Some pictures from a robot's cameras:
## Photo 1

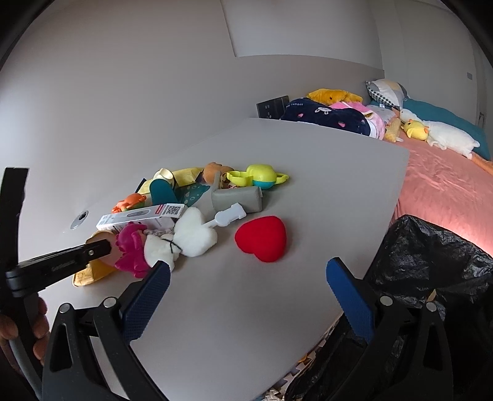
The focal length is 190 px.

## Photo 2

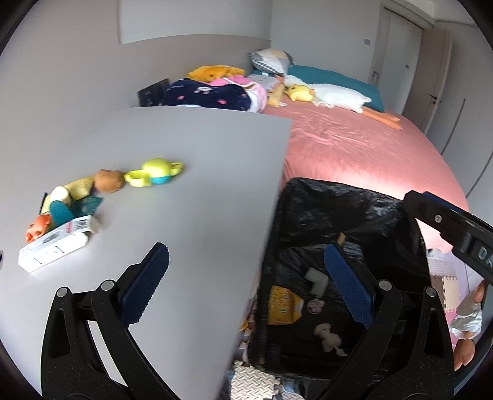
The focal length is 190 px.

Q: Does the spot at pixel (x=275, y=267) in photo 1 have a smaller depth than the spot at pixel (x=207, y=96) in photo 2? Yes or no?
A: yes
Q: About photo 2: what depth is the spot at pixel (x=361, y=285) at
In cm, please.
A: 6.4 centimeters
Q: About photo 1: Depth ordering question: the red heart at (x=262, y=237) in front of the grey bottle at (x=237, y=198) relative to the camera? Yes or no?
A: yes
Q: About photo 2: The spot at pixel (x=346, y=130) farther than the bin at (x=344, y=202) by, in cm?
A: 63.5 centimeters
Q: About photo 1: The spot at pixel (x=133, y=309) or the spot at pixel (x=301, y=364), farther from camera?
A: the spot at pixel (x=301, y=364)
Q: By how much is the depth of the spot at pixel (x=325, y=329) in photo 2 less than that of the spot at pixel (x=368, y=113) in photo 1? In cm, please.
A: 31.1 centimeters
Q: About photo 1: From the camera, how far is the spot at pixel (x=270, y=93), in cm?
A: 59.5 centimeters
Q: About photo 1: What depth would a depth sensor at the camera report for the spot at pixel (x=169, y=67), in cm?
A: 35.1 centimeters
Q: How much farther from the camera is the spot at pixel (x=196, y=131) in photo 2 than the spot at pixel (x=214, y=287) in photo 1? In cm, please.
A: 18.1 centimeters
